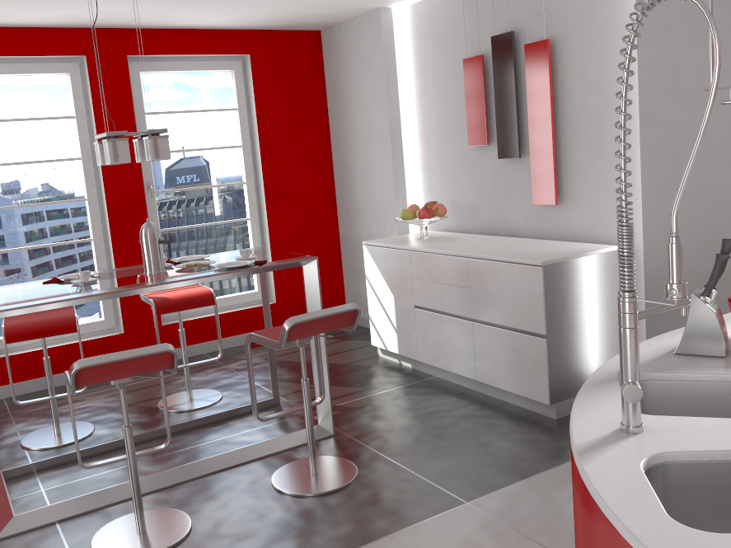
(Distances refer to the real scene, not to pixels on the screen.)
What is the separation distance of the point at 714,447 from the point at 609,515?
358 mm

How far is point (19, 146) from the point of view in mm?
5281

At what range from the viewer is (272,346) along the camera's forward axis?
3257mm

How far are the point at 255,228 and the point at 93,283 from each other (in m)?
2.74

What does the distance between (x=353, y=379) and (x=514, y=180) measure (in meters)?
1.73

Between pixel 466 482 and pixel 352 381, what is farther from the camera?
pixel 352 381

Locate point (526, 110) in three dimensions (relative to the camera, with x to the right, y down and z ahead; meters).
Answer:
(1.03, -1.05, 4.68)

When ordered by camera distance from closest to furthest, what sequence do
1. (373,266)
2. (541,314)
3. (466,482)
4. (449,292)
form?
(466,482)
(541,314)
(449,292)
(373,266)

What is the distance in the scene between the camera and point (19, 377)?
533 cm

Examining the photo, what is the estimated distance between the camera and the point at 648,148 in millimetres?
3710

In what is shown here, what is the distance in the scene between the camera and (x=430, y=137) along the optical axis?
18.3 feet

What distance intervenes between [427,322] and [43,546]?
259cm

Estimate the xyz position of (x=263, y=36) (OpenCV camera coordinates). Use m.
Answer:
(-0.85, -1.98, 6.04)

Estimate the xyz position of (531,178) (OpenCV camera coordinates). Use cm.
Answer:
(106, -61, 466)

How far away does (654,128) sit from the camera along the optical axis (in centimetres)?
366

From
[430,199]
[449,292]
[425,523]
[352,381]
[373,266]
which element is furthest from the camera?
[430,199]

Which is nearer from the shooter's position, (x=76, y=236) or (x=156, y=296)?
(x=156, y=296)

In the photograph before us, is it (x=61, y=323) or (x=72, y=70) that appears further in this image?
(x=72, y=70)

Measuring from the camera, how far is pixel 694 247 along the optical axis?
141 inches

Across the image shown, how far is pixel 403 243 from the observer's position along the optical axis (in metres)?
5.04

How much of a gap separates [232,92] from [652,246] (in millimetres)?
3723

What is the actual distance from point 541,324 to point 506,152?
1402mm

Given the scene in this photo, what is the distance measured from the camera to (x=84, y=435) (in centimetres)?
435
